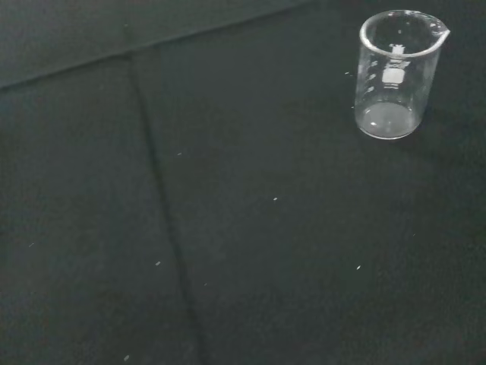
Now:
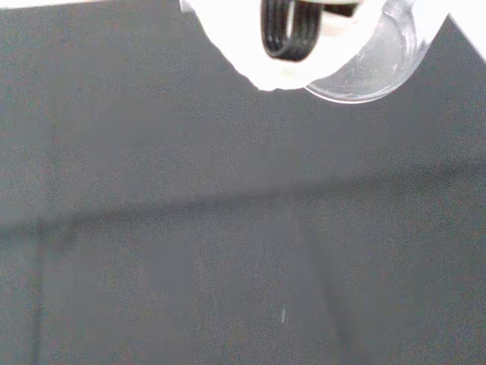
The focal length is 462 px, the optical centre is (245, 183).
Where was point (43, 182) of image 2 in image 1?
[121, 32]
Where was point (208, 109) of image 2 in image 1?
out of view
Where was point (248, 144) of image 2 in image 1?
out of view
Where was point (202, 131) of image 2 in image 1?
out of view
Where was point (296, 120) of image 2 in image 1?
out of view
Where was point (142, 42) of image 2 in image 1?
out of view
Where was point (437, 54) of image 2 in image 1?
out of view
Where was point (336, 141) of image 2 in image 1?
out of view
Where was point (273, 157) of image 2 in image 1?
out of view
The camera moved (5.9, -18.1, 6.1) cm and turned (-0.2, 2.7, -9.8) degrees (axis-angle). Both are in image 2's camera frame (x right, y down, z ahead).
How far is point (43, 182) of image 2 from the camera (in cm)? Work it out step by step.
In image 1: (121, 32)
Lens distortion: small
Without the rotation = (121, 32) rotated by (0.2, -2.7, 9.8) degrees = (126, 7)
Shift in y = 7 - 182 = -175 px
Pixels from centre = 7 - 183 = -176 px
Depth = (focal length * move down - pixels from centre * move ahead) / shift = (462 * (-18.1) - (-176) * 6.1) / (-175) = (-8362.2 - (-1073.6)) / (-175) = -7288.6 / (-175) = 41.6 cm
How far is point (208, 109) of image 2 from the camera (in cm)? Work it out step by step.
In image 1: out of view, so can't triangulate
Estimated depth ≈ 49.3 cm
